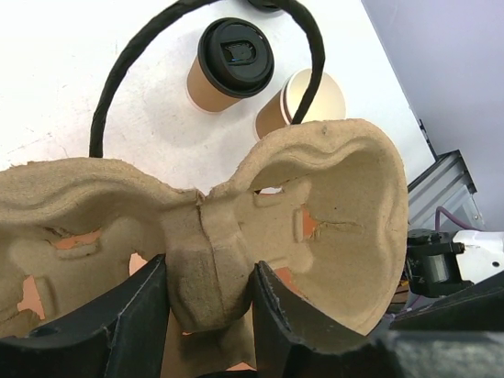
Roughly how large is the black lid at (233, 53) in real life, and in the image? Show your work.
True size ≈ 8.7 cm
Edges: (217, 20), (255, 95)
Size in the image = √((255 - 217)² + (95 - 20)²) = 84 px
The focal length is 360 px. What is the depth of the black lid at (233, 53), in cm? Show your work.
Distance from the camera = focal length · true size / size in the image = 360 · 8.7 / 84 = 37.3 cm
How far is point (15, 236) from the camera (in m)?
0.132
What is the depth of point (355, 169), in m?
0.176
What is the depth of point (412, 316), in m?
0.218
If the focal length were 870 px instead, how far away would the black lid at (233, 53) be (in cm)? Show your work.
Distance from the camera = focal length · true size / size in the image = 870 · 8.7 / 84 = 90.1 cm
